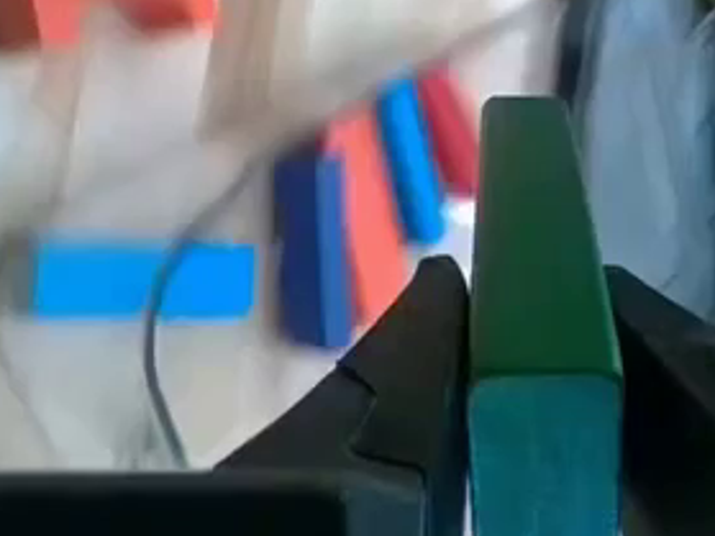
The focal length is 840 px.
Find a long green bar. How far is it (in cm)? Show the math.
Pixel: (544, 396)
Edges: (470, 328), (613, 328)
Apparent span = 613 - 470 = 143 px
True span: about 1.4 cm
Depth = focal length * true span / apparent span = 840 * 1.4 / 143 = 8.2 cm
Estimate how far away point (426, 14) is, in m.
0.399
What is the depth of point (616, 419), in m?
0.080
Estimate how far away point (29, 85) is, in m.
0.253
